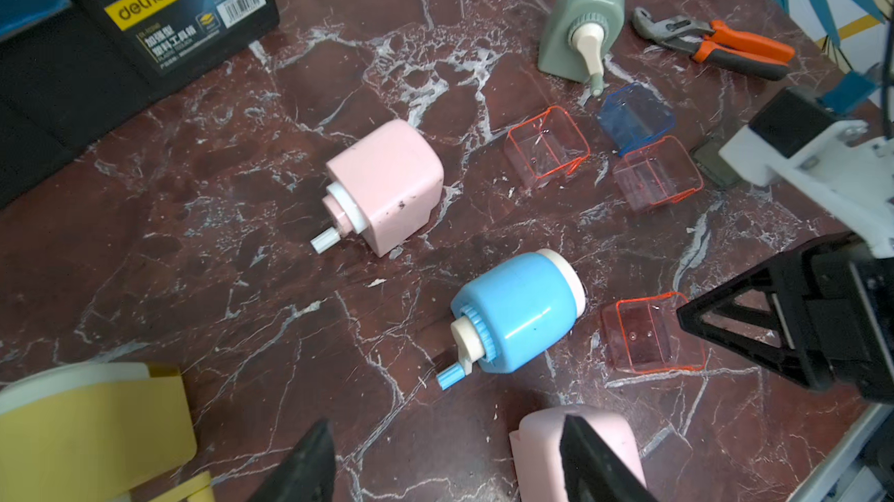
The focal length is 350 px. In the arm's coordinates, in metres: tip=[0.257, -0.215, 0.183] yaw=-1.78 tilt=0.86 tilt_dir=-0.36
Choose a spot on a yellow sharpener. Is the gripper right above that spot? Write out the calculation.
Yellow sharpener: pixel (88, 428)
Spot straight below the gripper: (409, 399)
Gap right in the image ≈ -0.153 m
Gap up in the image ≈ -0.006 m
Image right, in the arm's axes = (cos(yaw), sin(yaw)) = (cos(-1.78), sin(-1.78)) = (-0.208, -0.978)
Image up, in the arm's axes = (-sin(yaw), cos(yaw)) = (0.978, -0.208)
Move = gap right × image right + gap up × image up = -0.153 × (-0.208, -0.978) + (-0.006) × (0.978, -0.208) = (0.026, 0.151) m
New position = tip + move = (0.257, -0.215) + (0.026, 0.151) = (0.283, -0.064) m
Length of the move = √(0.026² + 0.151²) = 0.153 m
Lined up (within 0.02 m)? 0.153 ≥ 0.02, so no
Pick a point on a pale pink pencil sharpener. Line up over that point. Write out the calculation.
Pale pink pencil sharpener: pixel (385, 189)
Spot straight below the gripper: (409, 399)
Gap right in the image ≈ -0.024 m
Gap up in the image ≈ 0.118 m
Image right, in the arm's axes = (cos(yaw), sin(yaw)) = (cos(-1.78), sin(-1.78)) = (-0.208, -0.978)
Image up, in the arm's axes = (-sin(yaw), cos(yaw)) = (0.978, -0.208)
Move = gap right × image right + gap up × image up = -0.024 × (-0.208, -0.978) + 0.118 × (0.978, -0.208) = (0.120, -0.001) m
New position = tip + move = (0.257, -0.215) + (0.120, -0.001) = (0.377, -0.216) m
Length of the move = √(0.120² + (-0.001)²) = 0.120 m
Lined up to begin with (within 0.02 m)? 0.120 ≥ 0.02, so no
